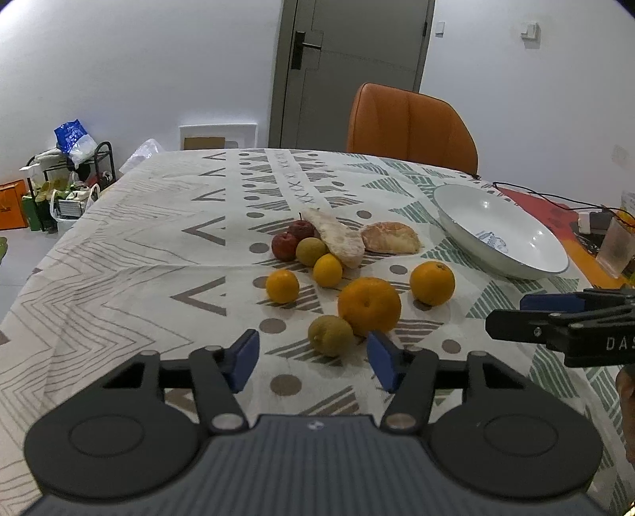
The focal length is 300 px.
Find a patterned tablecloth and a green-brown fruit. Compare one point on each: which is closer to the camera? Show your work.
Patterned tablecloth: at (119, 257), depth ≈ 23.0 cm
Green-brown fruit: at (330, 335), depth ≈ 17.8 cm
Comparison: 17.8 < 23.0
Answer: green-brown fruit
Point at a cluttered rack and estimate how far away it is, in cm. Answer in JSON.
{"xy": [74, 174], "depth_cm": 127.3}
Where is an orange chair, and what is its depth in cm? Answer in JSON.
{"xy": [411, 123], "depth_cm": 80.7}
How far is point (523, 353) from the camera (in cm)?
19.9
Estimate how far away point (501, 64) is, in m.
0.873
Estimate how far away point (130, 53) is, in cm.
109.1
